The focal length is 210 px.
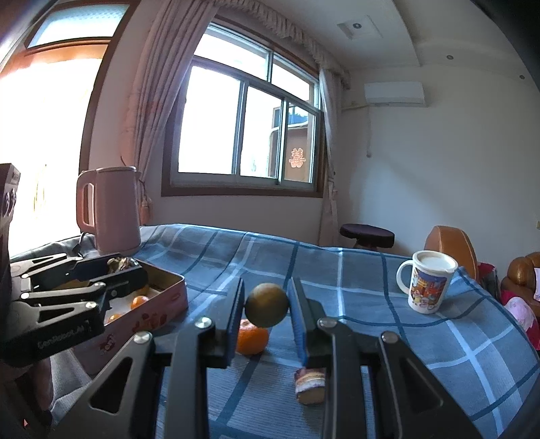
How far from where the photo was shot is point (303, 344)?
0.069m

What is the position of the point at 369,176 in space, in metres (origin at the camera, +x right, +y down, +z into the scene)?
(1.318, -0.676, 2.265)

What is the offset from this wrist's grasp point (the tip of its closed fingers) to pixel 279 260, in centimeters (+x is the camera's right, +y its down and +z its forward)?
(3.4, 2.6, 31.4)

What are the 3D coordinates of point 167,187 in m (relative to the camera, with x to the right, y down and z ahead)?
(-0.608, -0.276, 1.189)

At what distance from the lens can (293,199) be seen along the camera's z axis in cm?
208.4

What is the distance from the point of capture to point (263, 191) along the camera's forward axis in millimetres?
1773

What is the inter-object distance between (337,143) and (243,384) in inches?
103.42

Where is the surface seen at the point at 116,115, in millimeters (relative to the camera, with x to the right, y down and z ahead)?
(-846, -669, 828)

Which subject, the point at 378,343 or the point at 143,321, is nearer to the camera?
the point at 378,343

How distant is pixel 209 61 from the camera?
113.8cm

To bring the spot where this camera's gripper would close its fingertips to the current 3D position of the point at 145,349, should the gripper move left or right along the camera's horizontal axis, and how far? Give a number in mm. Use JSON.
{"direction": "left", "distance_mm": 43}

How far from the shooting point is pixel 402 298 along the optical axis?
1.101 feet

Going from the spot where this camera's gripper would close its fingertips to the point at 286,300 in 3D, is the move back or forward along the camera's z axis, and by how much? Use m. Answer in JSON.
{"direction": "back", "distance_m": 0.019}

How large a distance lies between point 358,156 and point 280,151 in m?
1.142

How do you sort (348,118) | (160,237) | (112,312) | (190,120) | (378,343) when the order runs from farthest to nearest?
(348,118)
(190,120)
(160,237)
(112,312)
(378,343)

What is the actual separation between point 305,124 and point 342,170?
788mm

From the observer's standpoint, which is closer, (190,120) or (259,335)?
(259,335)

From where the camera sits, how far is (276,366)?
0.635 feet

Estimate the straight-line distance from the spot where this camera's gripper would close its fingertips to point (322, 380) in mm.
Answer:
108

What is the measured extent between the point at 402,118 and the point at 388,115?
0.180 meters

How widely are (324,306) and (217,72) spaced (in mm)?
1735

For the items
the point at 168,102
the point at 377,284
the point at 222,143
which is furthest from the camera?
the point at 222,143

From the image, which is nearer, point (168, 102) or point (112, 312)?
point (112, 312)

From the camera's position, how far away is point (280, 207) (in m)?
1.974

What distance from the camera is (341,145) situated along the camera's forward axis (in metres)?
2.466

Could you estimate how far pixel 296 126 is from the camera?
6.896 feet

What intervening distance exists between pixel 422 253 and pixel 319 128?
7.622 ft
